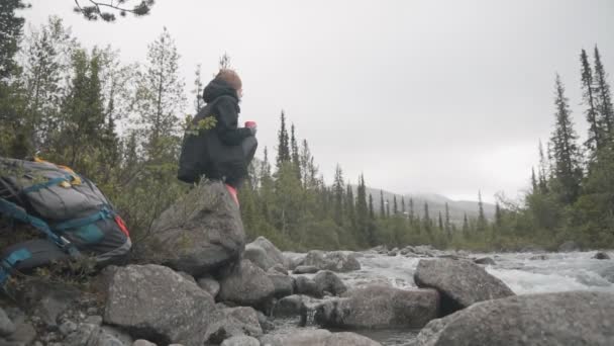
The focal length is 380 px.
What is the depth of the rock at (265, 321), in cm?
526.2
